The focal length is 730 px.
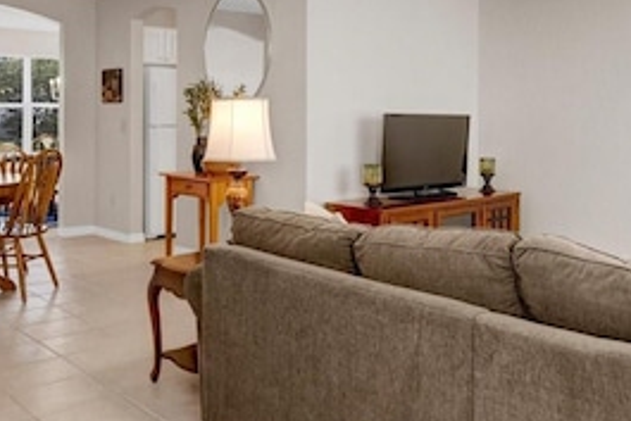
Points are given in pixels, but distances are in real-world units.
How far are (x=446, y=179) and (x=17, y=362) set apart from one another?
3111 millimetres

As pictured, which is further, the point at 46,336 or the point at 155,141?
the point at 155,141

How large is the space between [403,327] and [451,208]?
10.7ft

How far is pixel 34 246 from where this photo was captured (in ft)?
23.5

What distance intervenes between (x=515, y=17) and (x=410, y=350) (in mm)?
4434

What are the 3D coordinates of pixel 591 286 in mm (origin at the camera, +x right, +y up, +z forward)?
(632, -173, 1620)

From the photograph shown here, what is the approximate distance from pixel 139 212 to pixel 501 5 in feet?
12.9

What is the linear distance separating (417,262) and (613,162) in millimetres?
3649

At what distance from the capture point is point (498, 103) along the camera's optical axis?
5.88m

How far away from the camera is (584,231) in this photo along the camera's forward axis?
5359 mm

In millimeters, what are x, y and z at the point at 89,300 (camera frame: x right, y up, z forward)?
(-1432, -557, 5061)

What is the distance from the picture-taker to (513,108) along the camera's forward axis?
5.76 metres

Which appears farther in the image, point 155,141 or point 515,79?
point 155,141

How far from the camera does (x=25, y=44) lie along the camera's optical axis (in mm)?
10585

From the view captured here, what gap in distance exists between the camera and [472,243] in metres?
1.93

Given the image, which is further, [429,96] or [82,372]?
[429,96]

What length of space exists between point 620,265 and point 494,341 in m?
0.34

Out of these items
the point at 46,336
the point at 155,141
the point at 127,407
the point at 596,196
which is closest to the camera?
the point at 127,407

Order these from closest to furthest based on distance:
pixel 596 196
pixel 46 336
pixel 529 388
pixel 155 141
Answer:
pixel 529 388, pixel 46 336, pixel 596 196, pixel 155 141

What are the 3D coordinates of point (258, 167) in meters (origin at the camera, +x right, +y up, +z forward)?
(-0.40, 0.34, 5.54)

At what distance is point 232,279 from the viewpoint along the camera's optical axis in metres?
2.63

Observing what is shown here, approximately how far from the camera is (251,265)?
8.30ft

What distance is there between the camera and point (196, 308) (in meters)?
2.94
